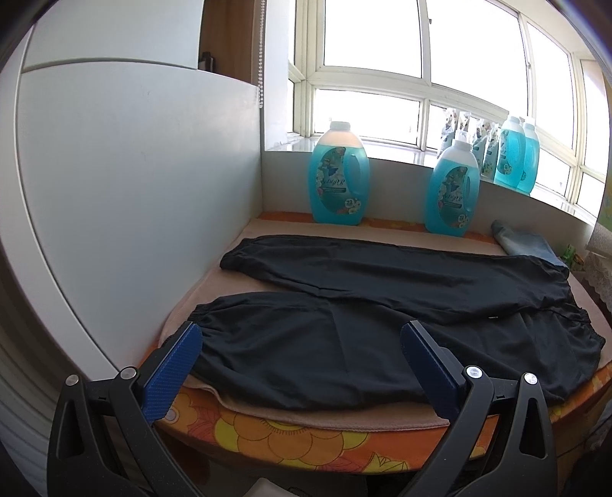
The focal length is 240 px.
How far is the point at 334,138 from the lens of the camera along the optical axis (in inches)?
21.10

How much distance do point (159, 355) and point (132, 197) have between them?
0.242 metres

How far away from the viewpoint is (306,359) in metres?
0.261

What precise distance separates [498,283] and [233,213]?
2.026ft

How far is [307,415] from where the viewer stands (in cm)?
20.1

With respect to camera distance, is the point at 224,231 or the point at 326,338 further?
the point at 224,231

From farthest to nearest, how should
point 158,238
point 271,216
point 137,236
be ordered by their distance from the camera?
point 271,216
point 158,238
point 137,236

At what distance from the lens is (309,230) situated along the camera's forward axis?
1.942 ft

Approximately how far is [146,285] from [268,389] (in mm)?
213

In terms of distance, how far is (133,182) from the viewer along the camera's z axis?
224mm

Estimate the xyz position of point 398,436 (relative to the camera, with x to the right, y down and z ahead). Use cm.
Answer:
(9.9, 18.8, 17.2)

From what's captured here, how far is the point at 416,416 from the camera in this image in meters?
0.189

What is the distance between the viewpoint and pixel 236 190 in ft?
1.746

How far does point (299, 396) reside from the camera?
0.705ft

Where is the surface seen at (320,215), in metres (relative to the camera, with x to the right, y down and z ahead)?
(0.051, -0.107, 0.637)

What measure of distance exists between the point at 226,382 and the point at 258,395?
0.037m

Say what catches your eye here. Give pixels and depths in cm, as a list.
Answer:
- white panel (134, 190): 22.9 cm

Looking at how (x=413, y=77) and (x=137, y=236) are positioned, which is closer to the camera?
(x=137, y=236)
